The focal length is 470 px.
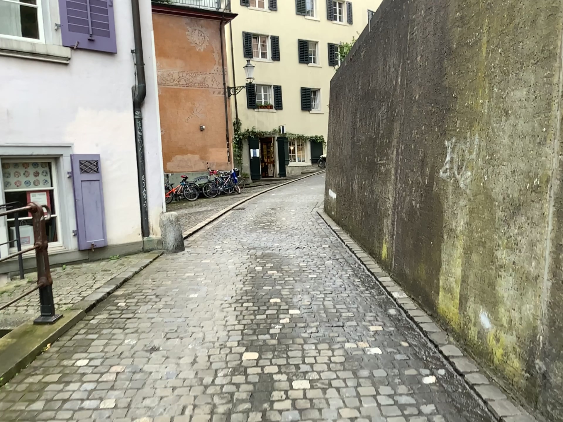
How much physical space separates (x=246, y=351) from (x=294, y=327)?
0.57 metres

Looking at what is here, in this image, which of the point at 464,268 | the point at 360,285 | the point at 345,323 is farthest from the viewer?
the point at 360,285

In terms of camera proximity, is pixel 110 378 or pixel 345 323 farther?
pixel 345 323

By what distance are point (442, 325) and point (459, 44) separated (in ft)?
6.80

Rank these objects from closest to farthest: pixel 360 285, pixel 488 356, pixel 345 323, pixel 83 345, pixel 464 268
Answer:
pixel 488 356 → pixel 464 268 → pixel 83 345 → pixel 345 323 → pixel 360 285

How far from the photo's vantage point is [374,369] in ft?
9.86

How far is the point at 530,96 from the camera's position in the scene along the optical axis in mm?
2451

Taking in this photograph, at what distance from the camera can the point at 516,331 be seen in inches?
98.1

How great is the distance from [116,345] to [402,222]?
276 cm

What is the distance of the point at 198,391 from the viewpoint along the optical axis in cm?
279

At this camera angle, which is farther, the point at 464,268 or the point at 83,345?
the point at 83,345

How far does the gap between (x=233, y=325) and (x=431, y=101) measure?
2.48 meters

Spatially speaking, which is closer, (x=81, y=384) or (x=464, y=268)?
(x=81, y=384)

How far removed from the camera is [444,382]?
9.12 ft

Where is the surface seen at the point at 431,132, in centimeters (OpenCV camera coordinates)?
(128, -66, 389)

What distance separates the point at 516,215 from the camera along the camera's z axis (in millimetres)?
2533

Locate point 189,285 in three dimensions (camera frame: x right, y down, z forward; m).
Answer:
(-0.93, 0.79, 4.97)

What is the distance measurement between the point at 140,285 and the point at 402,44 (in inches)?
147

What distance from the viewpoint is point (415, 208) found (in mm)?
4168

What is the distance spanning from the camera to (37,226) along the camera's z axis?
12.1 ft

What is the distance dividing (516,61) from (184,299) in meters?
3.39

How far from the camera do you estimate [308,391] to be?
2.76 m

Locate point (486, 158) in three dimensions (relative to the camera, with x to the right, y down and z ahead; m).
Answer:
(1.29, -0.33, 2.90)
